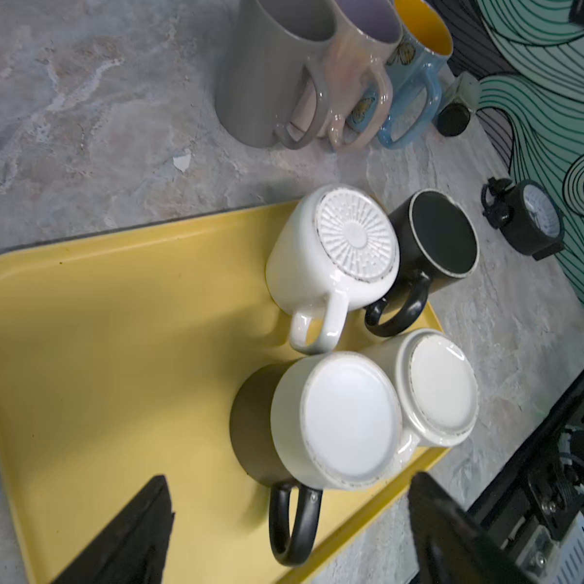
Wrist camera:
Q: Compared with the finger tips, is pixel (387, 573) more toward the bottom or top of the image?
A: Bottom
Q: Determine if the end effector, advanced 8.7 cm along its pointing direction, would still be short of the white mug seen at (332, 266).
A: Yes
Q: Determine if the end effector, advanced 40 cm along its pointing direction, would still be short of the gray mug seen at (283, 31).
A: No
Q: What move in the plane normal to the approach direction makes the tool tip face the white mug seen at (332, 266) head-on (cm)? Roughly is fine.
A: right 3 / up 1
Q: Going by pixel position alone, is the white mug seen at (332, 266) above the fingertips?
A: Yes
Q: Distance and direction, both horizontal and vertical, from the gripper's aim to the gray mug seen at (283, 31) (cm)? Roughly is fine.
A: left 0 / up 15
